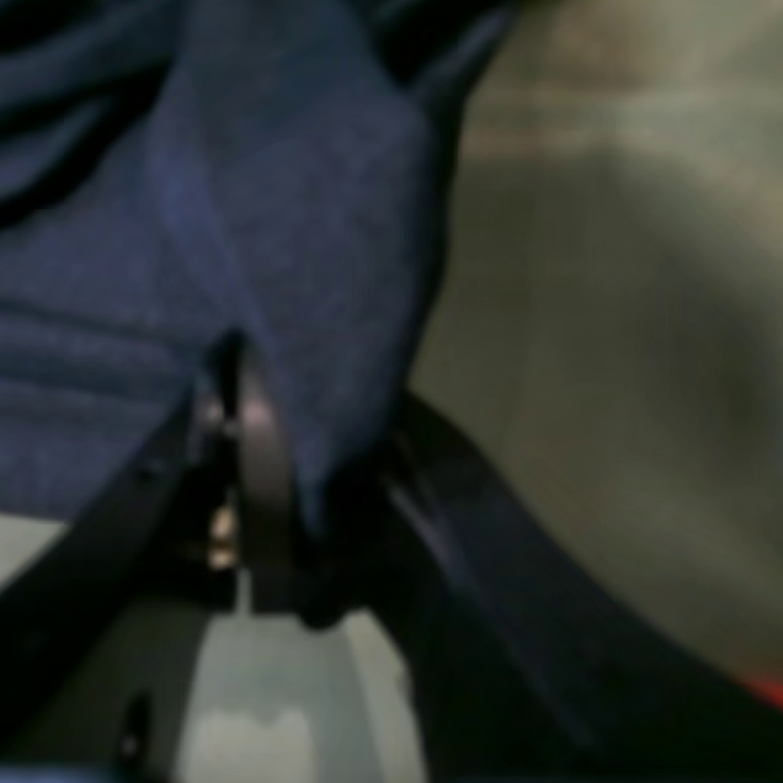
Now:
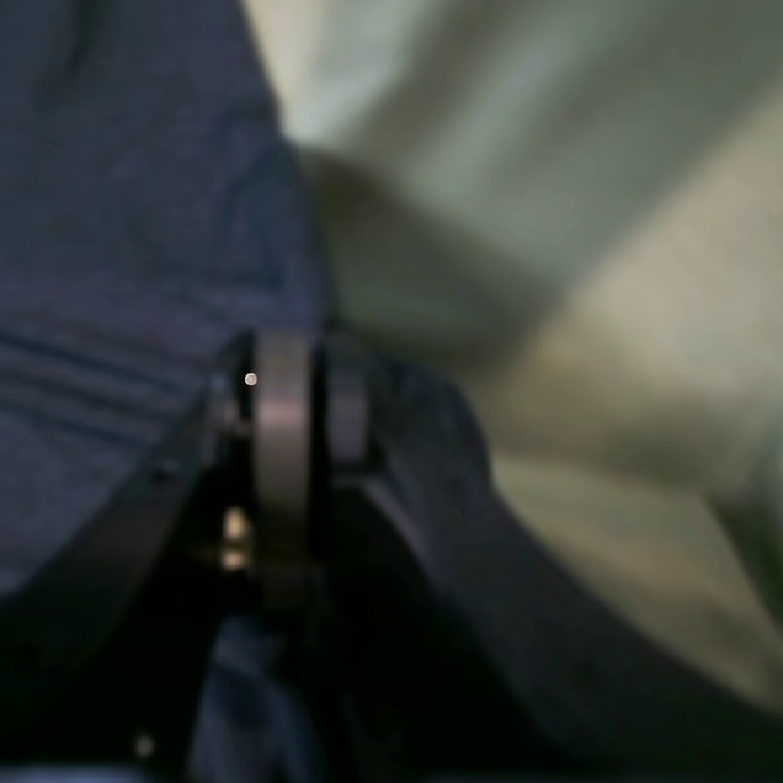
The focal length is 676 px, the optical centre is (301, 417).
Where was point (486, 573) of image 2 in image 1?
on the gripper
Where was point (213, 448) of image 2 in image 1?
on the gripper
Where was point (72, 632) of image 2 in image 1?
on the gripper
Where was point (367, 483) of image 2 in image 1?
on the gripper
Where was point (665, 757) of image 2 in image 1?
on the gripper
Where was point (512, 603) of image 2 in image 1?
on the gripper
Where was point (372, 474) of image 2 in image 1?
on the gripper
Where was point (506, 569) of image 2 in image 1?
on the gripper
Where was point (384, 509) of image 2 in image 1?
on the gripper
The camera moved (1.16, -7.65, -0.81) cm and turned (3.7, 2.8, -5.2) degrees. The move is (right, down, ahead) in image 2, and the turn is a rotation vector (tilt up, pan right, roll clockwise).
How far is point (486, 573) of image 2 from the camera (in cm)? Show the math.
Same point in image 1: it moves with the camera, so can't triangulate
Depth by eye ~ 6.6 cm
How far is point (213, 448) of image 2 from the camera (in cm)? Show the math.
Same point in image 1: it moves with the camera, so can't triangulate
Depth by eye ~ 9.0 cm
